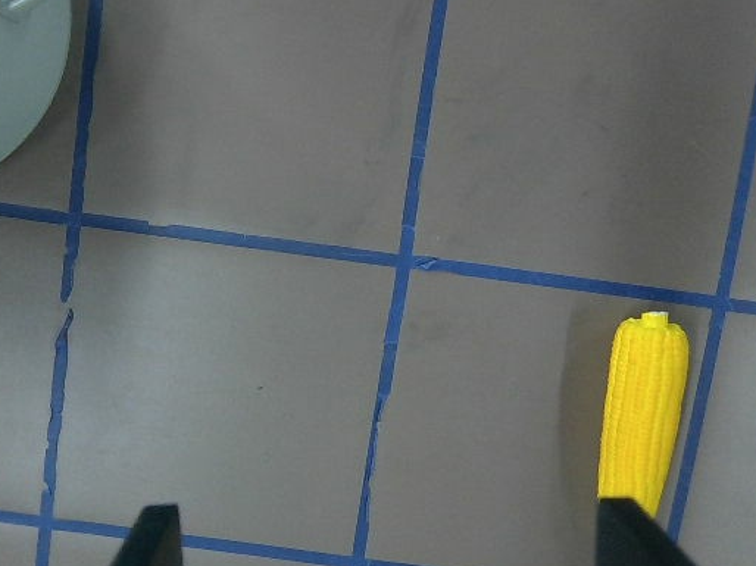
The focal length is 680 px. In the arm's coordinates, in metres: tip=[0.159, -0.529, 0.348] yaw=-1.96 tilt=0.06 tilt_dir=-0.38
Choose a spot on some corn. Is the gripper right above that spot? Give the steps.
Corn: at (649, 346)
Spot straight below the gripper: (355, 327)
Error right in the image ≈ 0.199 m
Error up in the image ≈ -0.010 m
Image right, in the arm's axes = (cos(yaw), sin(yaw)) = (cos(-1.96), sin(-1.96)) = (-0.379, -0.925)
Image up, in the arm's axes = (-sin(yaw), cos(yaw)) = (0.925, -0.379)
Move = error right × image right + error up × image up = 0.199 × (-0.379, -0.925) + (-0.010) × (0.925, -0.379) = (-0.085, -0.180) m
Goal = tip + move = (0.159, -0.529) + (-0.085, -0.180) = (0.074, -0.709) m
Distance to move = √((-0.085)² + (-0.180)²) = 0.199 m
Lined up (within 0.02 m)? 0.199 ≥ 0.02, so no
